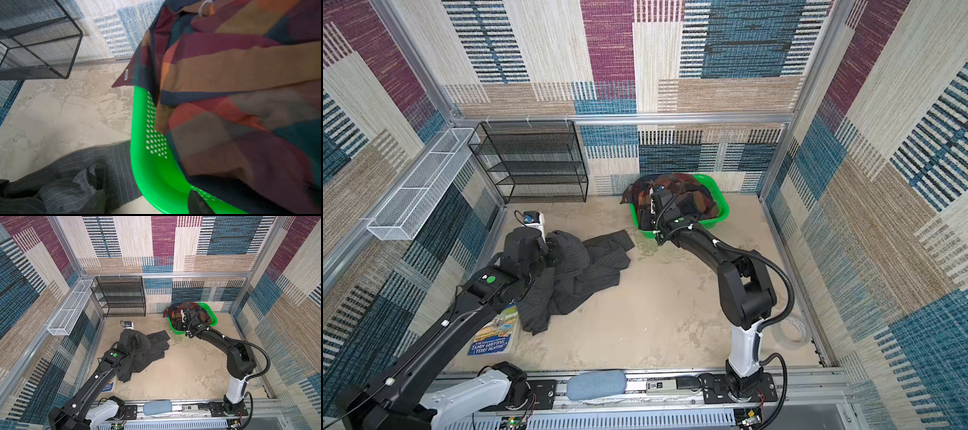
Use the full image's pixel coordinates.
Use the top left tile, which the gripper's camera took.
Operator: Find the gripper displacement, left-right and up-down in the camera view, that aligns it with the plaid cloth near (250, 85).
Robot: 9.1 cm right, 6.0 cm up.
Operator: How far is it, along the gripper's heading, from the fingertips to the plaid cloth near (250, 85)?
Robot: About 5.7 cm.
